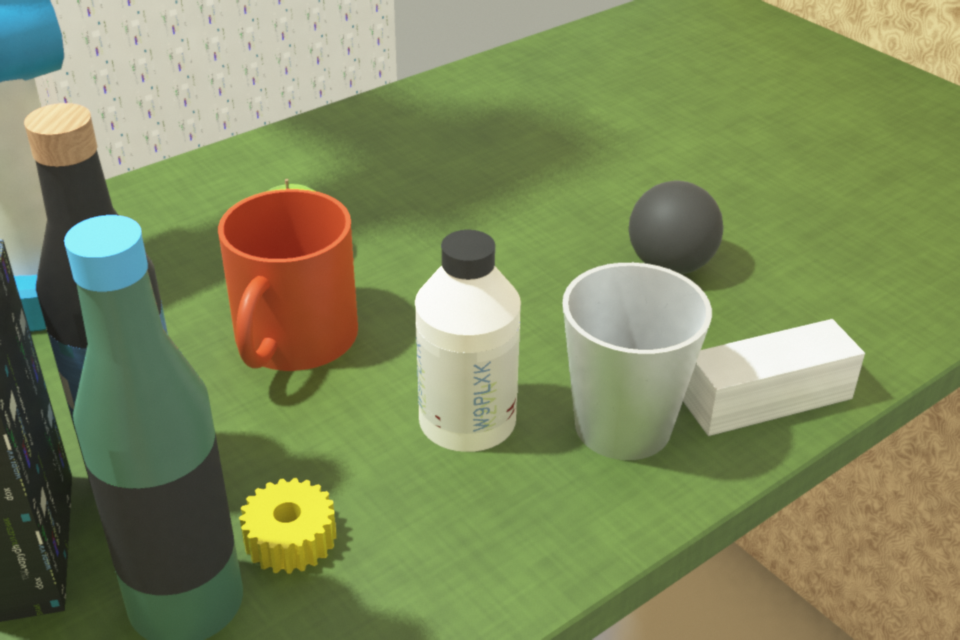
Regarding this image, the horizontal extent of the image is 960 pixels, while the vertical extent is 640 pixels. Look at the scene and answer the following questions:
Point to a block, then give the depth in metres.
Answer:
[773,376], 0.711 metres

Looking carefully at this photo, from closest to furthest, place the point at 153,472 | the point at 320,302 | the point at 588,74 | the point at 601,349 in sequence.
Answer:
the point at 153,472 < the point at 601,349 < the point at 320,302 < the point at 588,74

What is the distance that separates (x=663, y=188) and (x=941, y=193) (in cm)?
26.9

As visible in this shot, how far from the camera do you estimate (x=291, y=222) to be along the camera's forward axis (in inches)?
31.15

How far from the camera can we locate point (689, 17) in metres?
1.202

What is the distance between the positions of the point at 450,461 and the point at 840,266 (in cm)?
34.6

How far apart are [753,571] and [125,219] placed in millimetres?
1283

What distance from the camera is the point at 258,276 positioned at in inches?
28.42

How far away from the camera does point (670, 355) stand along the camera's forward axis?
644 millimetres

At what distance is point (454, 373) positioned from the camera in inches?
26.53

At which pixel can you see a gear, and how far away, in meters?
[288,525], 0.637 meters

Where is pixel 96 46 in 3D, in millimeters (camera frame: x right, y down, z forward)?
(-589, -420, 1817)

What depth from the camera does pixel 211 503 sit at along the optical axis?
0.560 metres

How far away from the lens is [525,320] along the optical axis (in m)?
0.811

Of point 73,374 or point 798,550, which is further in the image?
point 798,550

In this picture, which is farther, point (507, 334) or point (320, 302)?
point (320, 302)

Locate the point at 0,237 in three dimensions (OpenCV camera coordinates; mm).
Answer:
(-312, -54, 770)

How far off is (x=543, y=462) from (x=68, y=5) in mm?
1354

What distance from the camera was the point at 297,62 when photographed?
2066 millimetres
